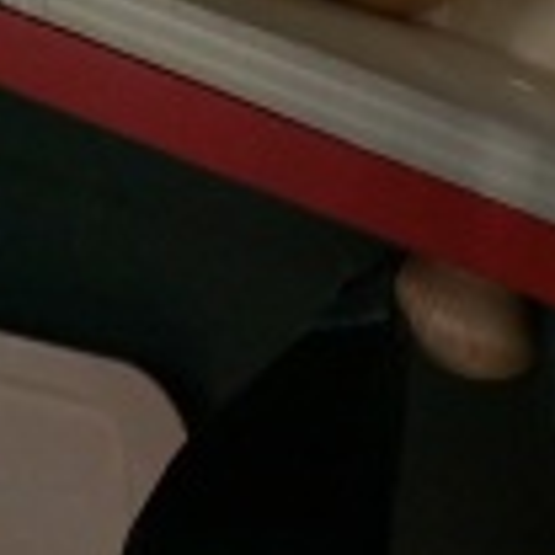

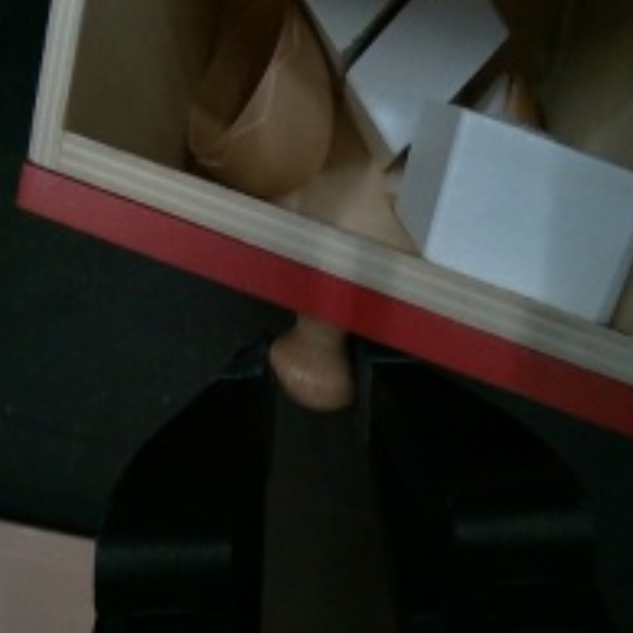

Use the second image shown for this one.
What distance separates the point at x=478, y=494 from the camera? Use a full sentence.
The camera's distance to the point at x=478, y=494 comes out to 75mm.
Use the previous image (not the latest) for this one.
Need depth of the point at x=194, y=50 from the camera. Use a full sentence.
The distance from the camera to the point at x=194, y=50 is 83mm.
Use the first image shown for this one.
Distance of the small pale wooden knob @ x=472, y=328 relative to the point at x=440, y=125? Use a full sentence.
From the point at x=440, y=125 to the small pale wooden knob @ x=472, y=328 it is 36mm.
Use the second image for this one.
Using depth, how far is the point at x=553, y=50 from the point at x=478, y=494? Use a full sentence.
The segment joining the point at x=553, y=50 and the point at x=478, y=494 has a length of 100mm.
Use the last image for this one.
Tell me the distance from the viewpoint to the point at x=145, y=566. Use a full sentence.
As far as I can tell, the point at x=145, y=566 is 70mm from the camera.
